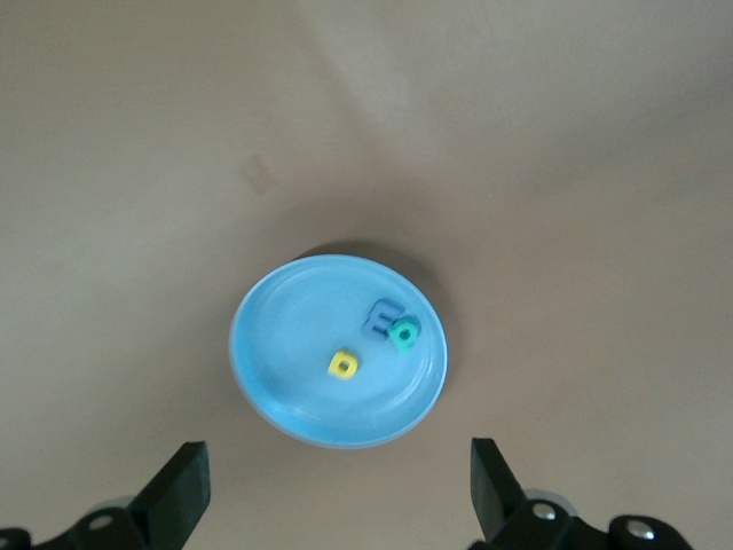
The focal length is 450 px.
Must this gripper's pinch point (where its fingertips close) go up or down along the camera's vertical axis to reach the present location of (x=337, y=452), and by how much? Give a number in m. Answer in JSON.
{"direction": "down", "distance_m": 0.121}

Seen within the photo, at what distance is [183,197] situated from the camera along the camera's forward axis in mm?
385

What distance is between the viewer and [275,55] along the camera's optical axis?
338 millimetres

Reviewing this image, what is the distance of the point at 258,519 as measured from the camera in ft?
1.701

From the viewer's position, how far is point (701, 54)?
314 millimetres

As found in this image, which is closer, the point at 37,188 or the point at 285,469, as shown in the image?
the point at 37,188

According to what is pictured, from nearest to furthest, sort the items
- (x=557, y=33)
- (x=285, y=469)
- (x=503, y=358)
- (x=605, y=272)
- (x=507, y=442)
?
(x=557, y=33), (x=605, y=272), (x=503, y=358), (x=507, y=442), (x=285, y=469)

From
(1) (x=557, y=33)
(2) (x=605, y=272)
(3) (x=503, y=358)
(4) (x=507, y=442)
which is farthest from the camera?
(4) (x=507, y=442)

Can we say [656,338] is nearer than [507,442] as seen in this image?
Yes

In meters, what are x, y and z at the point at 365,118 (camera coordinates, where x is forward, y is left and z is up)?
(0.349, 0.003, 0.127)

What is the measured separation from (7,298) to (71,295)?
70 mm

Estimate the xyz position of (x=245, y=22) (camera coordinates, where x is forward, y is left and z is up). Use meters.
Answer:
(0.331, 0.094, 0.194)

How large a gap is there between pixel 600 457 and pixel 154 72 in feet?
1.774

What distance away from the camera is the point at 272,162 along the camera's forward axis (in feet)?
1.205

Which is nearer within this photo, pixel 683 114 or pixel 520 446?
pixel 683 114

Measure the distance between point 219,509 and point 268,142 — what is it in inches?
16.65

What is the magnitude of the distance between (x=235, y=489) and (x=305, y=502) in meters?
0.081

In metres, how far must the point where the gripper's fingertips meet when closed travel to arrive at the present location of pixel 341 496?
0.377

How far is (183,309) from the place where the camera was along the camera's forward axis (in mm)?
425

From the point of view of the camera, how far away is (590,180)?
1.151 feet

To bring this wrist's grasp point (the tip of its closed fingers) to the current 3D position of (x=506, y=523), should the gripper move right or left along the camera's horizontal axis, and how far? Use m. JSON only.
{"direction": "right", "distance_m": 0.042}

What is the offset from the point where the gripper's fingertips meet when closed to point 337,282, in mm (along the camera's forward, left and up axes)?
(231, 19, 60)

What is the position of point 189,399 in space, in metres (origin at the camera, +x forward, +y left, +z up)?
(0.463, 0.189, -0.125)

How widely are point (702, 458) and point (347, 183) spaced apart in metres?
0.438

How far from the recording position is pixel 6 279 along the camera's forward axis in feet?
1.409

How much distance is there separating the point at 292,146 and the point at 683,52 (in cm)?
29.5

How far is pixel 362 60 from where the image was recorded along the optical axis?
0.334 meters
